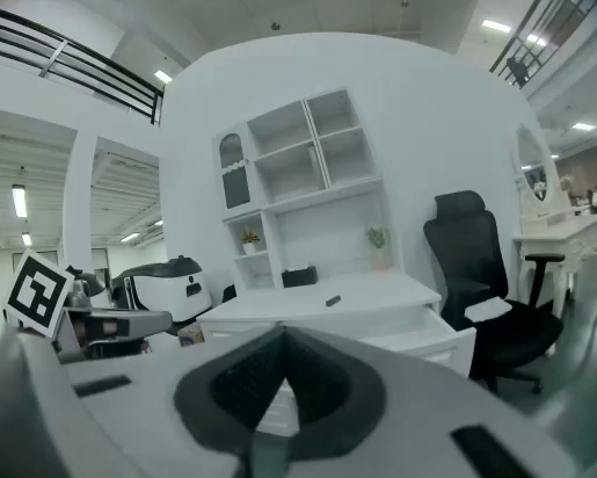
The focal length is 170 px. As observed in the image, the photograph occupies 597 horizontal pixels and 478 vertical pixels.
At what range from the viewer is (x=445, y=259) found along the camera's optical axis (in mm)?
827

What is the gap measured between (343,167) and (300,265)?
71.3 centimetres

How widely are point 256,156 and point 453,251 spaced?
135.1 centimetres

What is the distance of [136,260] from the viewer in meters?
4.635

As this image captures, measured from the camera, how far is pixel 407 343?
17.96 inches

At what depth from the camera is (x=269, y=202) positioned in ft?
3.720

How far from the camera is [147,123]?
146.8 centimetres

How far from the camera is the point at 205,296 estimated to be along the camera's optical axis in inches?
46.37

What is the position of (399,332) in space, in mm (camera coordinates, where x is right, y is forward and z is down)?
(363, 534, 332)

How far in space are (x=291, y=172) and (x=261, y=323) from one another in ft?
3.226

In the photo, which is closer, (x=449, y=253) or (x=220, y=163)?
(x=449, y=253)

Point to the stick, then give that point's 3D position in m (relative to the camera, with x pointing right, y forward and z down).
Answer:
(332, 301), at (0.128, 0.634, 0.235)

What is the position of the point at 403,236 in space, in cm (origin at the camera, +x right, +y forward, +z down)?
(67.5, 102.6, -2.0)

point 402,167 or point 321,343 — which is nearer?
point 321,343

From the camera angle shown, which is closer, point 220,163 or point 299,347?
point 299,347

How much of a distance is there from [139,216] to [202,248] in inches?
140.80

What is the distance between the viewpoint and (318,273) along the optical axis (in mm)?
1152

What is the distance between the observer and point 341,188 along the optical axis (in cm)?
89.0
